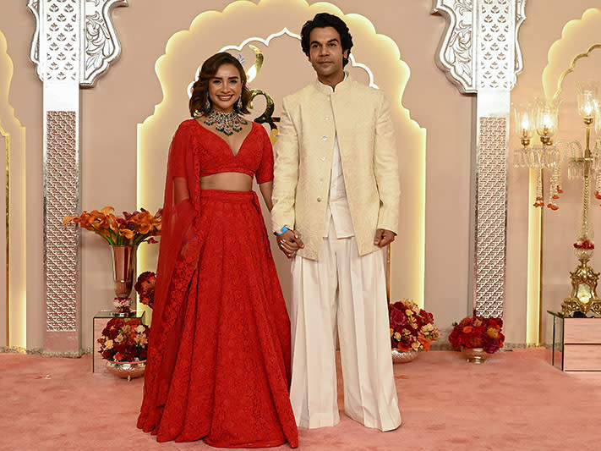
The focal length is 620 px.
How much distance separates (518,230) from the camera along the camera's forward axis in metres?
4.42

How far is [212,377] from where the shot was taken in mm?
2700

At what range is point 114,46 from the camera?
13.8 feet

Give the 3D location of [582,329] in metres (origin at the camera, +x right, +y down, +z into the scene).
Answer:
(1.78, 0.65, 3.90)

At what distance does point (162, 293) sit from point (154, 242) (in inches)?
50.5

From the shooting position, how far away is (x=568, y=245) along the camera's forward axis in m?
4.46

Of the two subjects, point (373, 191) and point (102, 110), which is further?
point (102, 110)

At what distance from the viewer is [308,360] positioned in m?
2.82

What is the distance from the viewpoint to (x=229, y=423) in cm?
262

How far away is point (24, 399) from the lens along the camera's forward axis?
129 inches

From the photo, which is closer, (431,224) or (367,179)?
(367,179)

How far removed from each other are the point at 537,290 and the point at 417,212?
3.38 ft

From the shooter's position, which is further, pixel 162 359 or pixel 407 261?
pixel 407 261

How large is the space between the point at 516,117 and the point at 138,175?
261cm

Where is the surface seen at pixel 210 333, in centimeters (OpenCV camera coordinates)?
(-39, 47, 272)

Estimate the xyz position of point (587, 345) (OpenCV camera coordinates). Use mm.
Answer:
(1797, 753, 3881)

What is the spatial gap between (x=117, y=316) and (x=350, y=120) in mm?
1997

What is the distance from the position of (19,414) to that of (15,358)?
124cm

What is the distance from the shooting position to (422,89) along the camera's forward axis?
174 inches

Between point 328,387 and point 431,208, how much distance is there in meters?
1.97

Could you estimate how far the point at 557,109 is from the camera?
4138 mm
